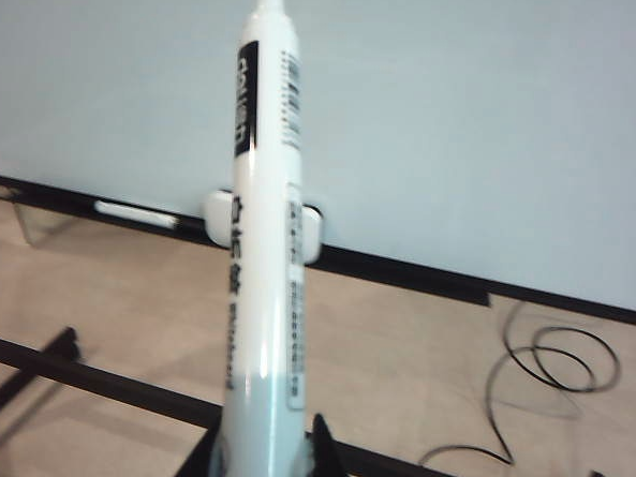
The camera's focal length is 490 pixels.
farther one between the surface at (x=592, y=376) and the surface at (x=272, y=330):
the surface at (x=592, y=376)
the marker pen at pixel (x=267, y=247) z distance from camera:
4 inches
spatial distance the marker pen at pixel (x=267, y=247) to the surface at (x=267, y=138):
1 inch
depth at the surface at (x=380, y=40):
16 inches
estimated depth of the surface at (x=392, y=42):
16 inches
